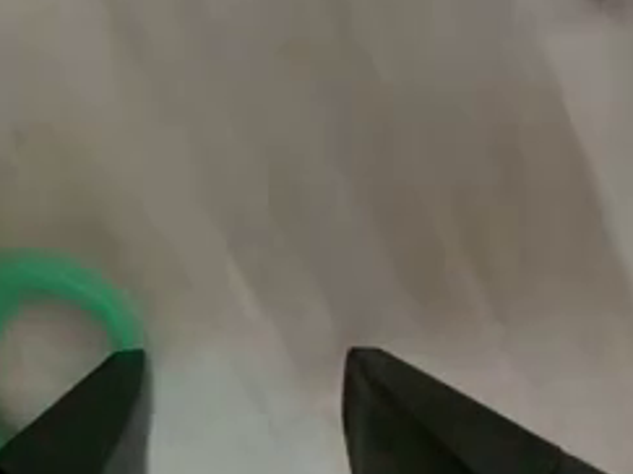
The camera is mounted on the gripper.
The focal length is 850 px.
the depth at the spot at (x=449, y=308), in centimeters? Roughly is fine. It's roughly 12 cm from the lens.
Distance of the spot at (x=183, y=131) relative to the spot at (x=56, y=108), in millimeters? About 17 mm, straight-line.
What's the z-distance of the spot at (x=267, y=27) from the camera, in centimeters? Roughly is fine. It's 10 cm away.
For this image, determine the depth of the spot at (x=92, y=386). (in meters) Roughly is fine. Around 0.09 m.
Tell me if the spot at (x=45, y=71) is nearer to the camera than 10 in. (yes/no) Yes.
